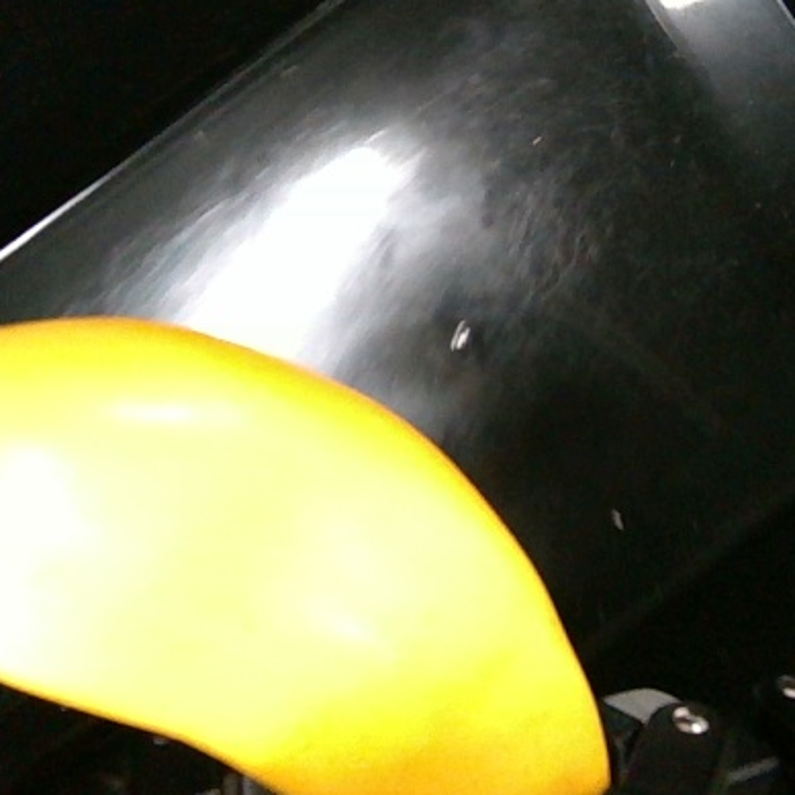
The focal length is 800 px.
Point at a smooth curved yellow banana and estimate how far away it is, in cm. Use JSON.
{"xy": [236, 567], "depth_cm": 7.5}
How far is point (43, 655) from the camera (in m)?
0.073
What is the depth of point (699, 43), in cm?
25.6
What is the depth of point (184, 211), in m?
0.247
